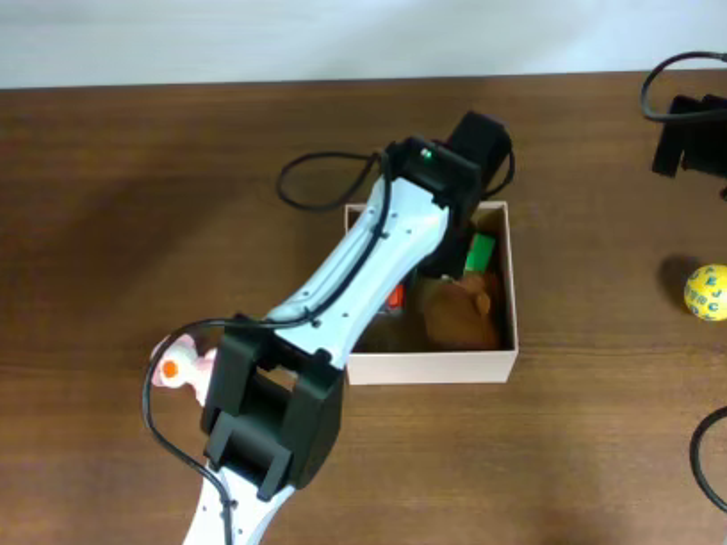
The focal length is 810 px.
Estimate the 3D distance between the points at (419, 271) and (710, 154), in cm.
30.6
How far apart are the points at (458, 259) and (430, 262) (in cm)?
3.2
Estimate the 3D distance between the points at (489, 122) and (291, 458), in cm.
35.6
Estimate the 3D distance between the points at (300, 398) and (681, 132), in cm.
40.5
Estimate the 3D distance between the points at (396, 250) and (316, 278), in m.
0.066
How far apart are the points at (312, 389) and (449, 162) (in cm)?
23.1
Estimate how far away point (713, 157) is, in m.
0.677
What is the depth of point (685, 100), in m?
0.704
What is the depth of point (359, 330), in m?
0.608
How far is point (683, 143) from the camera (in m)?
0.700
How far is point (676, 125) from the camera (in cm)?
70.2
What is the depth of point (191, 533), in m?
0.638
